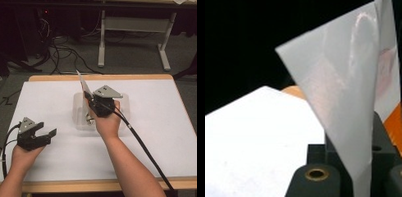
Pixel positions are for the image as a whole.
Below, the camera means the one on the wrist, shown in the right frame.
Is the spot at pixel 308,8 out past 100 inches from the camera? no
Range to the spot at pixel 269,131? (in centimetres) Somewhere near 41.4 centimetres.
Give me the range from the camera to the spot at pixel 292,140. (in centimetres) Depth: 39.1 centimetres.
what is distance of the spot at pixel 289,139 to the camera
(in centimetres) Somewhere near 39.4 centimetres.
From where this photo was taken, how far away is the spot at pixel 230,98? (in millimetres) Depth: 1170 millimetres.
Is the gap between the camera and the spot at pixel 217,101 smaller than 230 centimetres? yes
